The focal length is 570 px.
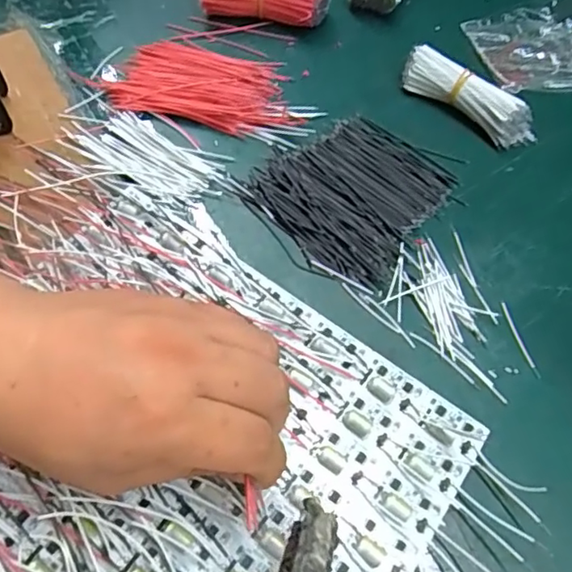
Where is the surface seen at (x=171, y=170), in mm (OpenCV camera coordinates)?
(-71, -72, 354)

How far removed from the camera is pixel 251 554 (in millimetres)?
249

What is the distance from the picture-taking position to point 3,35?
1.341 feet

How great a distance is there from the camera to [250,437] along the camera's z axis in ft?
0.689

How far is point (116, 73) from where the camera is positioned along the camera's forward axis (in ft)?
1.299

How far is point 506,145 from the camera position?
378mm

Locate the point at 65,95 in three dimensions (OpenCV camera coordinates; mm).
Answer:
(-150, -129, 385)

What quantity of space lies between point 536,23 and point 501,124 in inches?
5.17

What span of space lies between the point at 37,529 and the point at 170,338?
0.118 m

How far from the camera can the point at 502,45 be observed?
1.417 feet

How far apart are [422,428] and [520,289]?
0.352 ft

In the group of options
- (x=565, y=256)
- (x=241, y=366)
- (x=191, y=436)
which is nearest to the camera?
(x=191, y=436)

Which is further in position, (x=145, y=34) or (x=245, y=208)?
(x=145, y=34)

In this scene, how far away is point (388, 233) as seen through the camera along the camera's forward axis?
33.7cm

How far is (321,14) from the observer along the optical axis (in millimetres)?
425

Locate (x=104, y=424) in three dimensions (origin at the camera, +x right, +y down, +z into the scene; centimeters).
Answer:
(-6.1, 4.7, 19.2)

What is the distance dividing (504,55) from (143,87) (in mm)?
264

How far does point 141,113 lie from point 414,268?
0.207 metres

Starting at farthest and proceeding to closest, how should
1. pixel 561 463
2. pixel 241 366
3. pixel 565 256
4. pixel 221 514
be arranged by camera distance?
pixel 565 256 > pixel 561 463 > pixel 221 514 > pixel 241 366

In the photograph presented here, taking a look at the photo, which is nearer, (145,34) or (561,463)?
(561,463)

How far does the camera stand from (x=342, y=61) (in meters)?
0.417

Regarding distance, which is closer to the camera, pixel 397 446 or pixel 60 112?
pixel 397 446

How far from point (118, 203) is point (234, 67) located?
142mm
